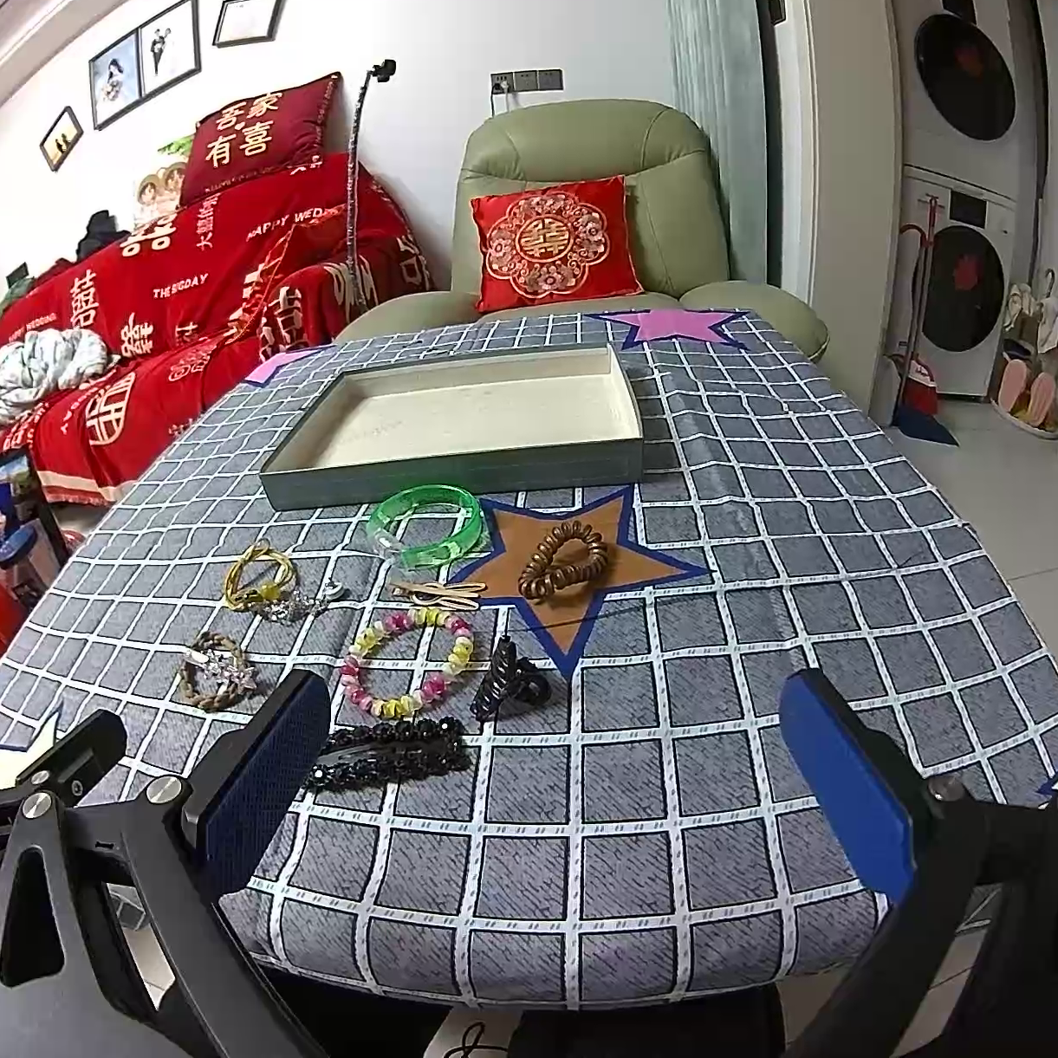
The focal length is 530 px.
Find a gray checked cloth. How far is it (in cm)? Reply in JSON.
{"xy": [636, 840], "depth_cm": 17.9}
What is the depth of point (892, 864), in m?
0.054
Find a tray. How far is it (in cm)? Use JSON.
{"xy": [521, 418], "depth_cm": 46.2}
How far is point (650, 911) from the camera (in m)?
0.153
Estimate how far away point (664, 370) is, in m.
0.528
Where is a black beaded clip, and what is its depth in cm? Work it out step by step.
Location: (511, 676)
Opposite edges: (474, 714), (530, 662)
Span in the image = √((530 − 474)² + (714 − 662)²) = 76 px
True span ≈ 3.5 cm
Distance from the camera = focal length × true span ÷ span in the image = 530 × 3.5 ÷ 76 = 24.4 cm
